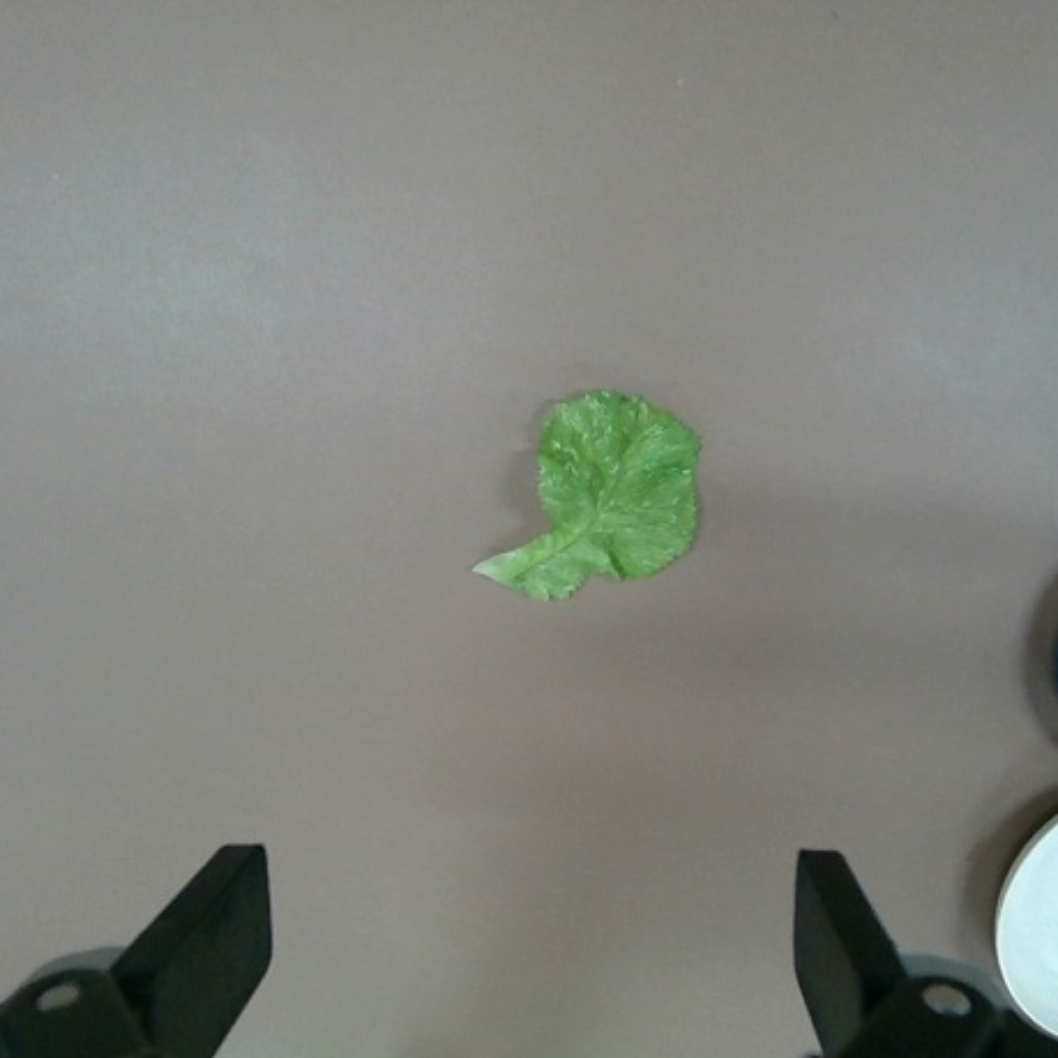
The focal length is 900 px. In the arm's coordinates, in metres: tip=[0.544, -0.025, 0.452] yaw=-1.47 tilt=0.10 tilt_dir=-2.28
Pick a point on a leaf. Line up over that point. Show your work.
Leaf: pixel (618, 496)
Where the gripper would land: (526, 548)
Error right in the image ≈ 0.063 m
Error up in the image ≈ 0.034 m
Image right, in the arm's axes = (cos(yaw), sin(yaw)) = (cos(-1.47), sin(-1.47)) = (0.101, -0.995)
Image up, in the arm's axes = (-sin(yaw), cos(yaw)) = (0.995, 0.101)
Move = error right × image right + error up × image up = 0.063 × (0.101, -0.995) + 0.034 × (0.995, 0.101) = (0.040, -0.059) m
Target = tip + move = (0.544, -0.025) + (0.040, -0.059) = (0.584, -0.084) m
Length of the move = √(0.040² + (-0.059)²) = 0.071 m
Lined up to begin with (within 0.02 m)? 0.071 ≥ 0.02, so no
